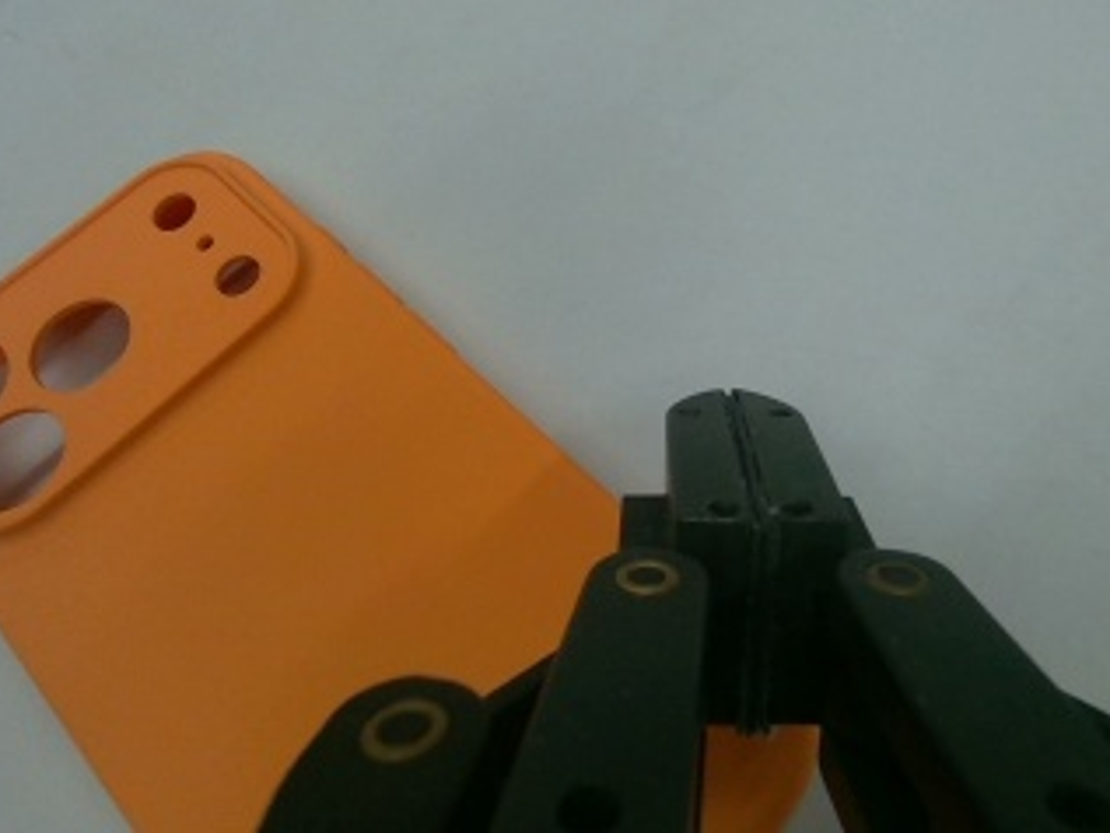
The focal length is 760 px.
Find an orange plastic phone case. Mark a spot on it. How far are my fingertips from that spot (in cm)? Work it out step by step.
Where the fingertips would meet: at (717, 456), depth ≈ 11.2 cm
Orange plastic phone case: at (257, 516), depth ≈ 11.1 cm
Ahead = object depth - fingertip depth = 11.1 - 11.2 = -0.1 cm
Right of the fingertips ≈ -6.8 cm
Down from the fingertips ≈ 0.9 cm
Distance = √(ahead² + right² + down²) = √((-0.1)² + (-6.8)² + 0.9²) = 6.9 cm
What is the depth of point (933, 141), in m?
0.140
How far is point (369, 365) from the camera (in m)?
0.119
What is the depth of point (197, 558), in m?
0.110
